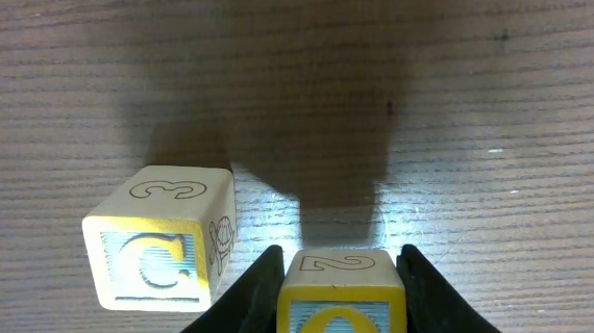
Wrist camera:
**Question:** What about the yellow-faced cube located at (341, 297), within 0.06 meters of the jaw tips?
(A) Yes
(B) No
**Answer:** A

